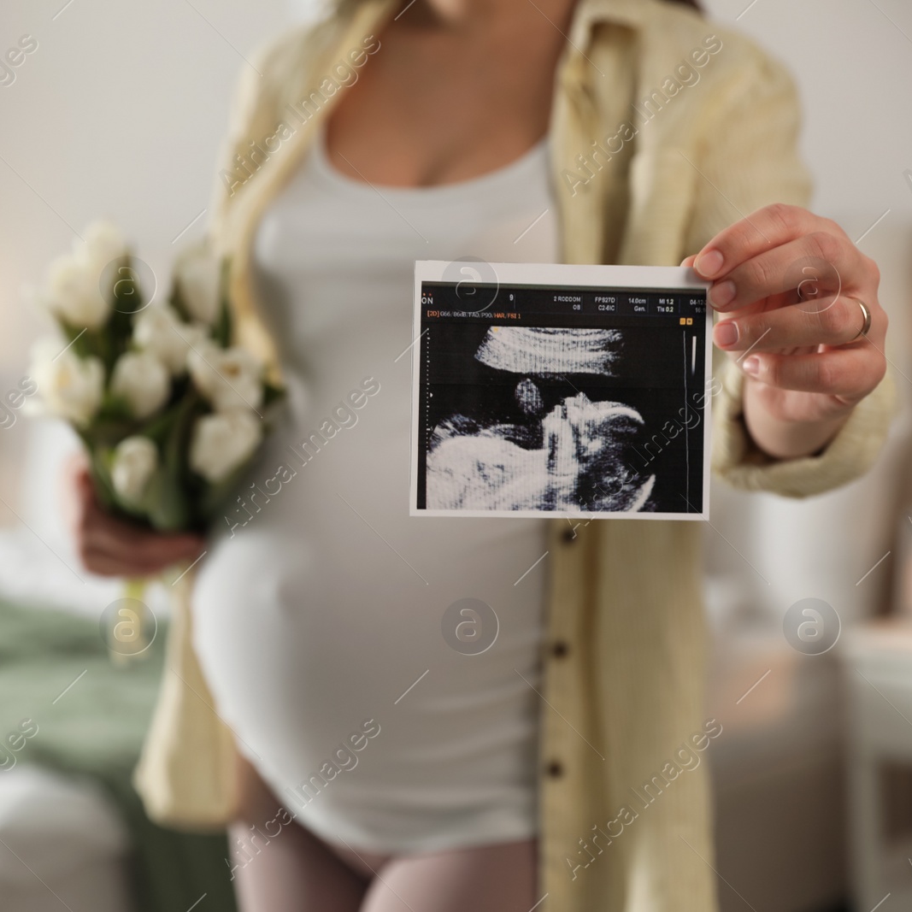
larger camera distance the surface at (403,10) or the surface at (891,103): The surface at (891,103)
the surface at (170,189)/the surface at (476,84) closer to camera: The surface at (476,84)
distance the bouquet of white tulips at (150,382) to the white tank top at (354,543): 0.190 meters
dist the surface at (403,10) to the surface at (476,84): 0.106 meters
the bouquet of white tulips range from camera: 1.026 meters
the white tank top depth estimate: 0.978 meters
